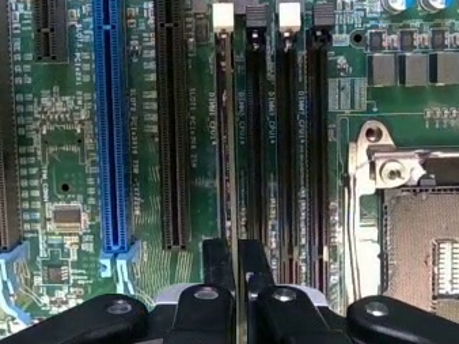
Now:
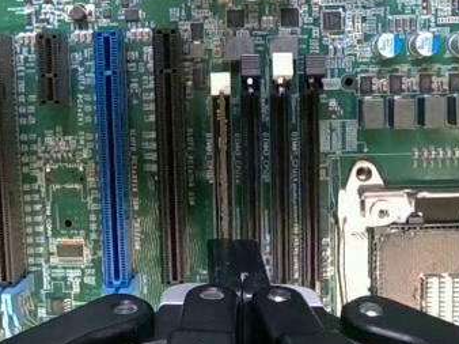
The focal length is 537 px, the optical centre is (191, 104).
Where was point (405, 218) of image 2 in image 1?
[416, 180]
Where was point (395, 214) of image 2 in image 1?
[406, 175]
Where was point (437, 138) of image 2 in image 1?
[451, 96]
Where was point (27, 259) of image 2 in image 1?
[23, 225]
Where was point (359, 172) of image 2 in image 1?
[368, 132]
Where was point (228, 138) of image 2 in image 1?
[233, 94]
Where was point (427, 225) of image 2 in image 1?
[439, 187]
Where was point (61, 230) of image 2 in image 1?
[58, 195]
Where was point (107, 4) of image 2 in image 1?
out of view
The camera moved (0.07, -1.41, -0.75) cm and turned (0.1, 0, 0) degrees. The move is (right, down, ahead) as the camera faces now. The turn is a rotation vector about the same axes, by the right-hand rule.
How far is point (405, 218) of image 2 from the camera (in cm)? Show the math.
Same point in image 1: (416, 180)
Lens distortion: small
Without the rotation = (416, 180) rotated by (-0.1, 0, 0) degrees = (416, 181)
Disparity in y = 181 - 218 = -37 px
Pixels from centre = 181 - 104 = 77 px
Depth = (focal length · move down - pixels from centre · move ahead) / disparity = (537 · (-1.41) - 77 · (-0.75)) / (-37) = (-757.17 - (-57.75)) / (-37) = -699.42 / (-37) = 18.9 cm
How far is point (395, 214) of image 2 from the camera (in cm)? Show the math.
Same point in image 1: (406, 175)
Lens distortion: small
Without the rotation = (406, 175) rotated by (-0.1, 0, 0) degrees = (406, 176)
Disparity in y = 176 - 214 = -38 px
Pixels from centre = 176 - 104 = 72 px
Depth = (focal length · move down - pixels from centre · move ahead) / disparity = (537 · (-1.41) - 72 · (-0.75)) / (-38) = (-757.17 - (-54)) / (-38) = -703.17 / (-38) = 18.5 cm
